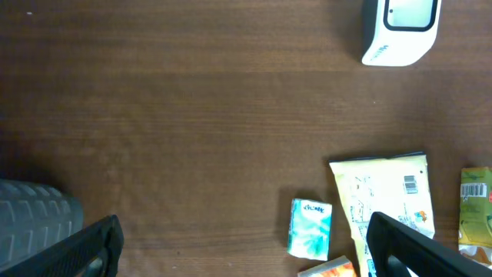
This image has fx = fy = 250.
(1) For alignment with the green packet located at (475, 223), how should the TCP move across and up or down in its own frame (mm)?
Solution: To center the green packet located at (475, 223) on the tool axis, the gripper moves 316 mm to the right and 183 mm down.
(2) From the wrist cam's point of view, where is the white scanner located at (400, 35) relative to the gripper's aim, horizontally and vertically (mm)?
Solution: Aligning the claw with the white scanner located at (400, 35) in the end effector's frame takes 219 mm to the right and 50 mm up.
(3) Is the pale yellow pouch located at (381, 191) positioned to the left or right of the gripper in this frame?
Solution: Horizontally, the pale yellow pouch located at (381, 191) is offset from the gripper to the right.
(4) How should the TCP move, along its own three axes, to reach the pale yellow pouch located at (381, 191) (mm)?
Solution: In the end effector's own frame, reaching the pale yellow pouch located at (381, 191) takes a move of 188 mm to the right, 146 mm down and 208 mm forward.
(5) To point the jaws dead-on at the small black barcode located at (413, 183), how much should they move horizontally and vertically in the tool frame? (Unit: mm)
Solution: Aligning the claw with the small black barcode located at (413, 183) in gripper coordinates takes 233 mm to the right and 136 mm down.
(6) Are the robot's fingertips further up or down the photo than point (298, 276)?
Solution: The robot's fingertips are further up in the photo.
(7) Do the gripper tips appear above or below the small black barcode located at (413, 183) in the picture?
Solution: In the picture, the gripper tips are below the small black barcode located at (413, 183).
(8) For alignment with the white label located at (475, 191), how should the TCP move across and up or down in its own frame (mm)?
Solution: In the tool frame, pointing the fingers straight at the white label located at (475, 191) calls for a shift of 324 mm to the right and 148 mm down.
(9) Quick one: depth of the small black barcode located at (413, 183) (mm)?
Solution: The small black barcode located at (413, 183) is at a depth of 347 mm.
